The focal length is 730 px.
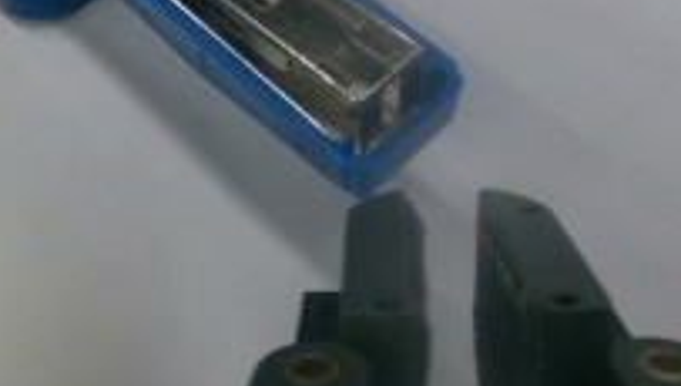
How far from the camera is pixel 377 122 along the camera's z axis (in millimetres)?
104

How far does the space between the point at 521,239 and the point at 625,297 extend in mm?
55

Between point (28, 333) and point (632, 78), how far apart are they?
12.7 cm

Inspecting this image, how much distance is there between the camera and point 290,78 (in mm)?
108

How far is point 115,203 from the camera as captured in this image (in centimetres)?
13.9

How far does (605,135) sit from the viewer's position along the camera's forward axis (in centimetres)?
14.4

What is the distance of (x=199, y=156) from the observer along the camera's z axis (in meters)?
0.143

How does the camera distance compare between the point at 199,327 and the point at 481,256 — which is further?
the point at 199,327

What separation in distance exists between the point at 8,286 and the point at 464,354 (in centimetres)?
8.2

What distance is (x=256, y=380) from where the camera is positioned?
0.068 metres

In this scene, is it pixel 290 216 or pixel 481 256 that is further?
pixel 290 216

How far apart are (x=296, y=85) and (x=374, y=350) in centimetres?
4.7

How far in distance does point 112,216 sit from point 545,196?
0.269 ft

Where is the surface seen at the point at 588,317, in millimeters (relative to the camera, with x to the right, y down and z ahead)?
(25, 13, 73)

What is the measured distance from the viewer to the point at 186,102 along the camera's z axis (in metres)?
0.148

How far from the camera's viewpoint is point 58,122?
0.146 metres

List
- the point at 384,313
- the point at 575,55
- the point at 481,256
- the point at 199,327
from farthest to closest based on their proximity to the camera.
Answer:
the point at 575,55, the point at 199,327, the point at 481,256, the point at 384,313

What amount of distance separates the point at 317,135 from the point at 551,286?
43mm

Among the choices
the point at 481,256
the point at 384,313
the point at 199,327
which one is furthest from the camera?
the point at 199,327

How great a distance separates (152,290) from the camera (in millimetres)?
132

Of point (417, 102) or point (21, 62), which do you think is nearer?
point (417, 102)

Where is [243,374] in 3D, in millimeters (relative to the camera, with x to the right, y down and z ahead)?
(-16, 31, 126)

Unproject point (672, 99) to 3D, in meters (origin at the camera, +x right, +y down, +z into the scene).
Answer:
(0.069, -0.019, 0.148)
